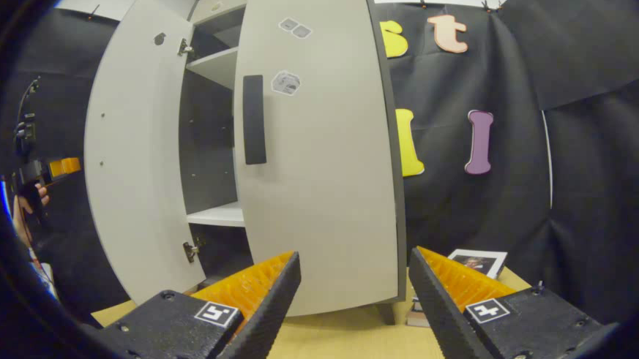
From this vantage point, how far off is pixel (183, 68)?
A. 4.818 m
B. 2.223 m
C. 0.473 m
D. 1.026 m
C
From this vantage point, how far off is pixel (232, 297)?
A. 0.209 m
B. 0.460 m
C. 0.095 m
C
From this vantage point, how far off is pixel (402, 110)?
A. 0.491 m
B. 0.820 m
B
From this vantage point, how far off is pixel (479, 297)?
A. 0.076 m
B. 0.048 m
A
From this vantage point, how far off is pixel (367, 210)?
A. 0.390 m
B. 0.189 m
A
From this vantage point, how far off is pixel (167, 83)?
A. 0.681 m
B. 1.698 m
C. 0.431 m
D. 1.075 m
C
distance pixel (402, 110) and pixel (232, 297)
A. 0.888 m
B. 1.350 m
A
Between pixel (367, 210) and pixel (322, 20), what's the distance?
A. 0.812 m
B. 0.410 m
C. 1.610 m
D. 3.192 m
B
